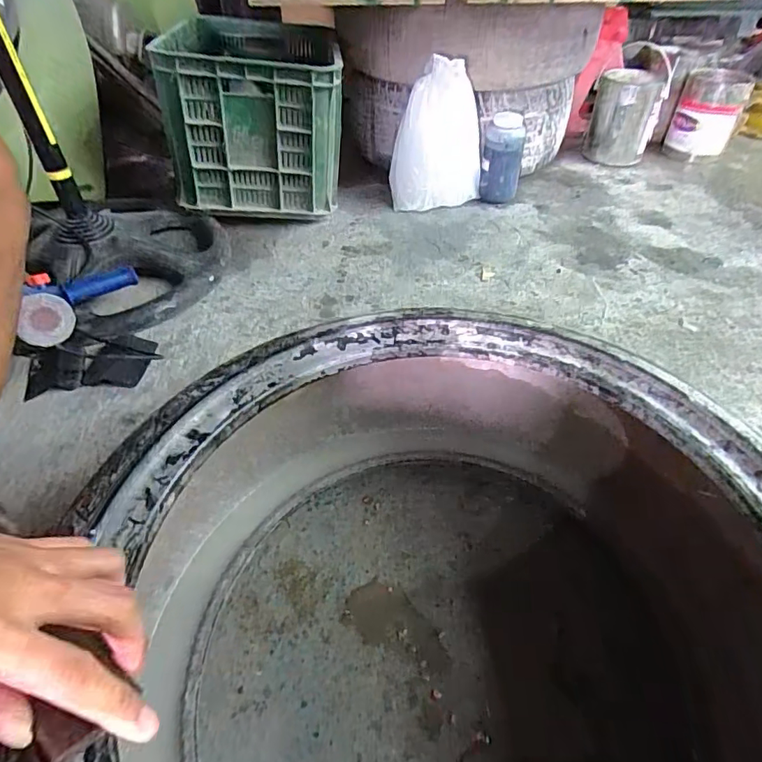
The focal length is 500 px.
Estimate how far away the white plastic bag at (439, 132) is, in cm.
112.6
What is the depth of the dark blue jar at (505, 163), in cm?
120.3
